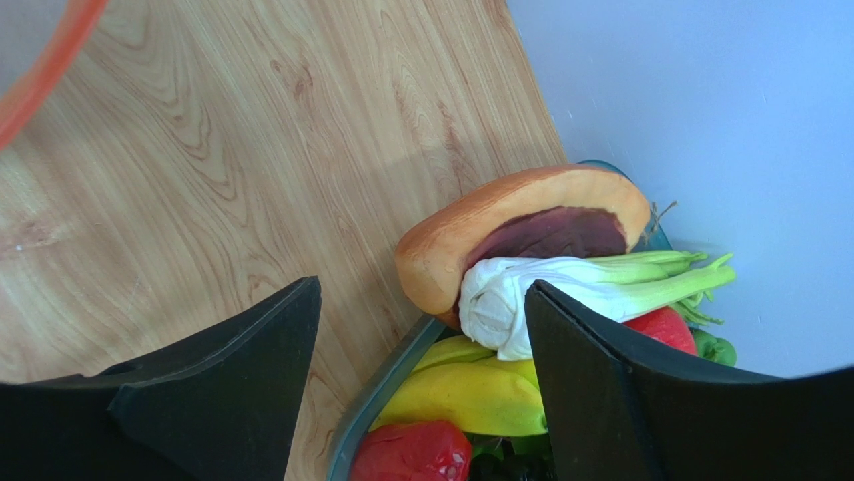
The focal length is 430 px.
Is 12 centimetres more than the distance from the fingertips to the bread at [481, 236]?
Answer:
yes
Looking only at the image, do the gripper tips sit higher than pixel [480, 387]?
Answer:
yes
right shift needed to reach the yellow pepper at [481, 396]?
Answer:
yes
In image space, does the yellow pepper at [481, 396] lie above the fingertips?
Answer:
no
